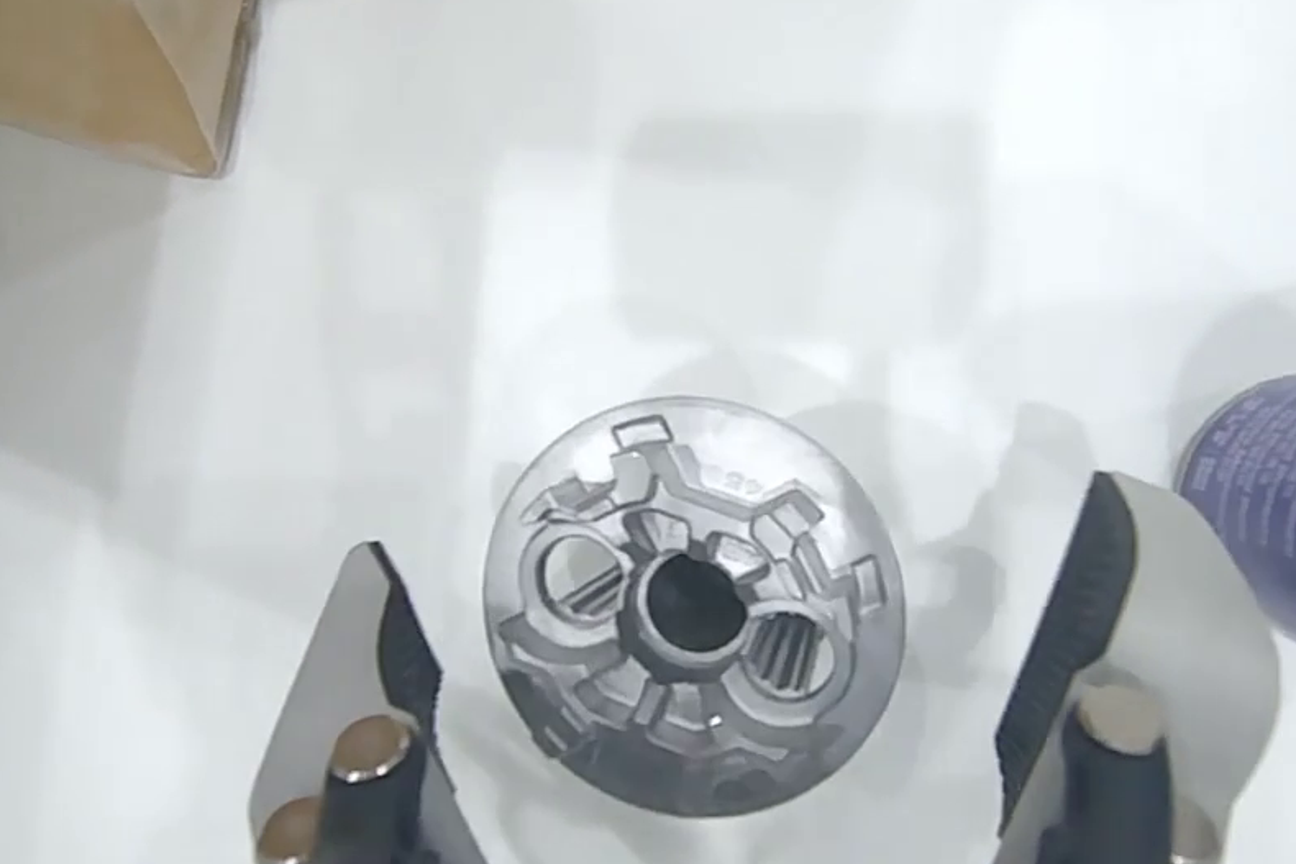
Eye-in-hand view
In camera coordinates, the toothed metal disc has a depth of 11 centimeters.
From the image, the width of the toothed metal disc is estimated at 6 centimeters.
